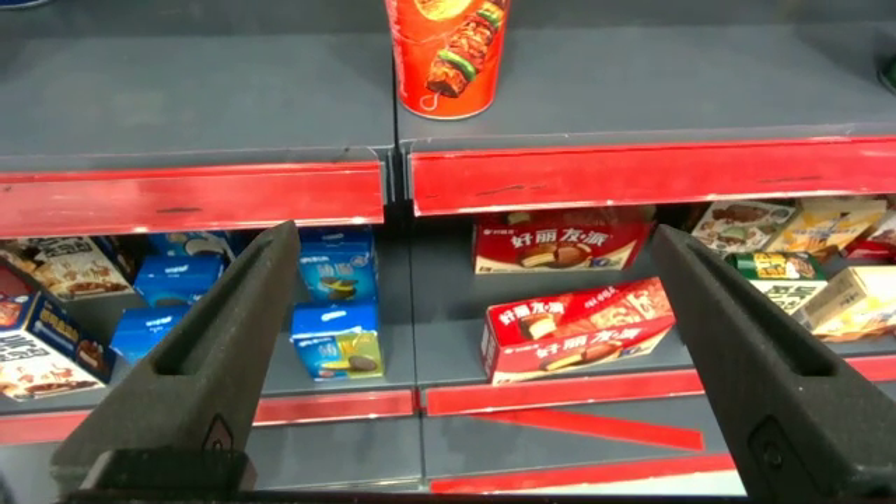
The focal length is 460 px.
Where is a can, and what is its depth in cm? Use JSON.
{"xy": [445, 30], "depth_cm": 25.0}
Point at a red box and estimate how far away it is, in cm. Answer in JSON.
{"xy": [570, 331], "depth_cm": 55.6}
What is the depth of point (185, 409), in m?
0.07
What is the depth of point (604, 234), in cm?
68.1
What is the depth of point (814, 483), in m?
0.07
